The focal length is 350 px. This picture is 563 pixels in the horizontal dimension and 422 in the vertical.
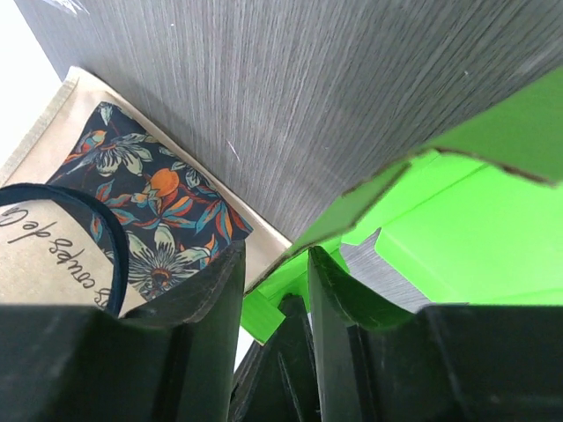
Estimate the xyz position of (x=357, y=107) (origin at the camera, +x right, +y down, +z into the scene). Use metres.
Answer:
(0.040, -0.055, 0.182)

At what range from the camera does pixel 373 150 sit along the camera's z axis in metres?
0.198

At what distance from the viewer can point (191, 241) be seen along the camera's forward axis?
354 millimetres

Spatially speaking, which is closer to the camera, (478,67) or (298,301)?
(478,67)

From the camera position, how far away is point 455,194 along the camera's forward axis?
17.8 cm

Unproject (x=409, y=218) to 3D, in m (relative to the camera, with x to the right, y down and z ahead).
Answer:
(0.080, 0.005, 0.215)

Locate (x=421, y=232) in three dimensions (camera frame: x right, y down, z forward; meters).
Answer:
(0.088, 0.013, 0.216)

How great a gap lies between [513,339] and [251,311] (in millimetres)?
171

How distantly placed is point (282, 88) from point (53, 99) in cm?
30.7

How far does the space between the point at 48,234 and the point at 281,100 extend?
21.2 centimetres

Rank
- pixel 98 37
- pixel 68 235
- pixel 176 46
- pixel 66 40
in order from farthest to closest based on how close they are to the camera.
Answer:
pixel 66 40 → pixel 98 37 → pixel 68 235 → pixel 176 46

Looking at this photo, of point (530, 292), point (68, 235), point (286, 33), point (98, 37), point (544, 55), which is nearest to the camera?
point (544, 55)

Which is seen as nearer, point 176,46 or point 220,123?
point 176,46

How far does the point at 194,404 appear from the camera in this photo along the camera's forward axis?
0.240 feet

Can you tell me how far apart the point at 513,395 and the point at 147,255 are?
13.05 inches

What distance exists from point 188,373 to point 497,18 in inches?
5.50

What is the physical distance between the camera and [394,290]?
312mm

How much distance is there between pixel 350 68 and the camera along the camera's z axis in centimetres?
16.7

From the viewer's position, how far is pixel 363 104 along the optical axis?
178 mm

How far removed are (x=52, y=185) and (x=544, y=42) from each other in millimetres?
323

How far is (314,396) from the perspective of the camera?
218mm

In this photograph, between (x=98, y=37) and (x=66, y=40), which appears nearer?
(x=98, y=37)

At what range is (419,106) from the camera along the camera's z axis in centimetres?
15.7
